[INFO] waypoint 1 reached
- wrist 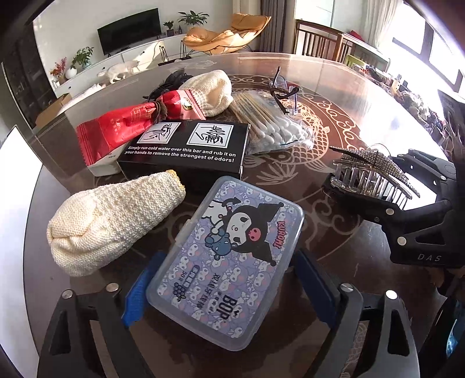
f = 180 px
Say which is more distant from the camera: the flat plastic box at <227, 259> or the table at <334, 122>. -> table
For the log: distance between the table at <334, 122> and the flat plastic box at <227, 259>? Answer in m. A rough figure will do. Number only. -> 0.24
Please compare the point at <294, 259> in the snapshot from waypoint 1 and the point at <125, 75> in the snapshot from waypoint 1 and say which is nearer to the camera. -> point at <294, 259> in the snapshot from waypoint 1
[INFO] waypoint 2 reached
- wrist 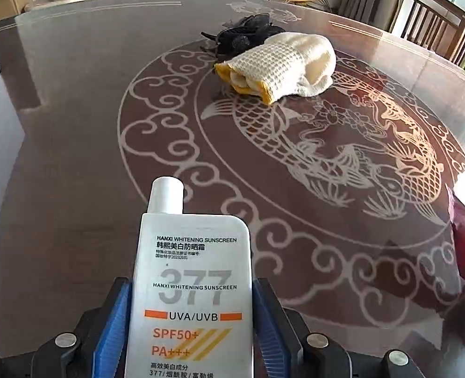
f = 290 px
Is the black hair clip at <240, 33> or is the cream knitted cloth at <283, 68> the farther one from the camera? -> black hair clip
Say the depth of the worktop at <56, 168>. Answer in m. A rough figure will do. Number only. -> 0.16
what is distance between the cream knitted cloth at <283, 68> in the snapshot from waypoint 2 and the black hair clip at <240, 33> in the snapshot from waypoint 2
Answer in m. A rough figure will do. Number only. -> 0.10
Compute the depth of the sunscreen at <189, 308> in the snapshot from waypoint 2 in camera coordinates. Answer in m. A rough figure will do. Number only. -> 0.11
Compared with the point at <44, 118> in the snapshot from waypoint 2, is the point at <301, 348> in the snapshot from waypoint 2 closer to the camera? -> Yes.
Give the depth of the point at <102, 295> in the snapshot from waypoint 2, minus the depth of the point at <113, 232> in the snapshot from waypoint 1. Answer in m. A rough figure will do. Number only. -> 0.03
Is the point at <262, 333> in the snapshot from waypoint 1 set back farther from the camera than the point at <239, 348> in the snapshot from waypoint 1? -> Yes.
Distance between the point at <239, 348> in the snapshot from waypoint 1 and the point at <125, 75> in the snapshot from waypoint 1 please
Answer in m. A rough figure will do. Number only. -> 2.88
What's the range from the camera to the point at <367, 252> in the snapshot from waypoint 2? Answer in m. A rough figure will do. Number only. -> 0.16
